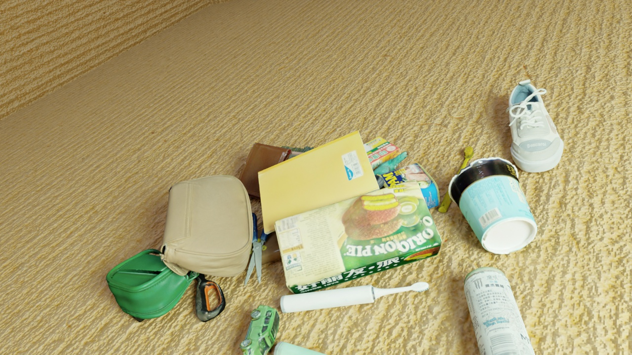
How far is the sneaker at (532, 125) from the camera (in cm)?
85.7
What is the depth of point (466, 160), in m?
0.831
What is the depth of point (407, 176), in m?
0.788
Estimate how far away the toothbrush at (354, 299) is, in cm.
67.0
